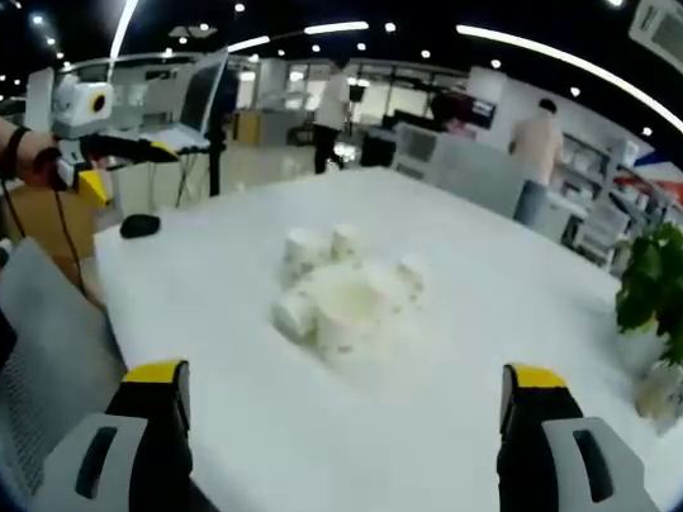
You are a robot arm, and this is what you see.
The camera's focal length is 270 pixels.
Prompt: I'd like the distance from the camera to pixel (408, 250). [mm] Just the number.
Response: 566

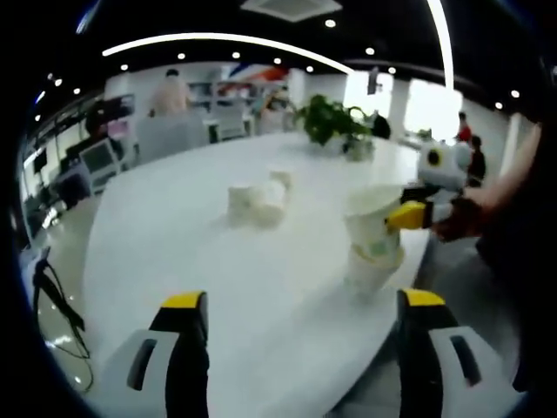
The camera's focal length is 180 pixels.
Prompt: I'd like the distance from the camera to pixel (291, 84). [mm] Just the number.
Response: 5060

